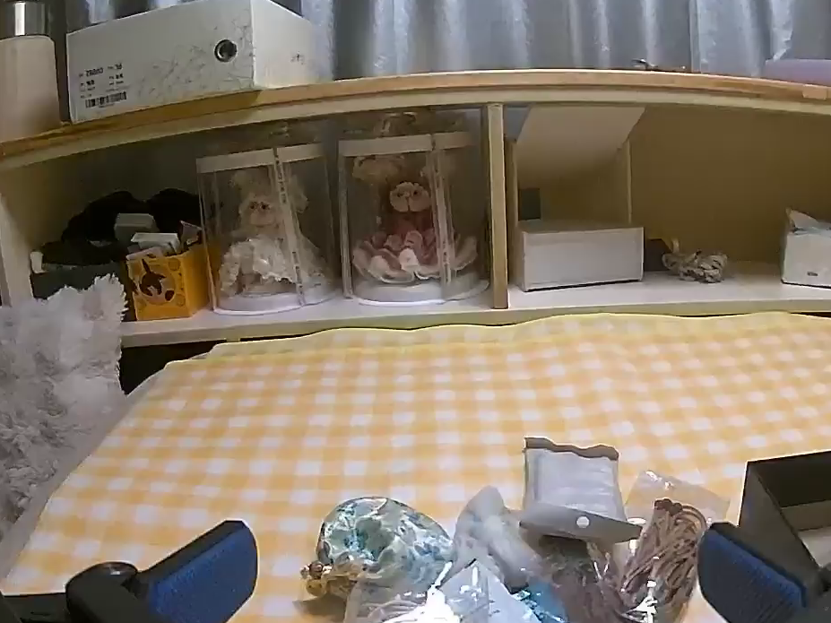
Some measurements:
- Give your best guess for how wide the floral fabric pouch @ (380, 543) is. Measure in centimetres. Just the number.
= 8.6
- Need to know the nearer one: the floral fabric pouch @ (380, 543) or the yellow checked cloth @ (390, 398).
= floral fabric pouch
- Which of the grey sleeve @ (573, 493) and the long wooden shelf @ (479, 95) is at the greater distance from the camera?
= long wooden shelf
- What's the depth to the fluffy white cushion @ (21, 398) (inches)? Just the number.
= 26.6
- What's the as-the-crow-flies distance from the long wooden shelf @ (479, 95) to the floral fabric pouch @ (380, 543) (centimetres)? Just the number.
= 51.6
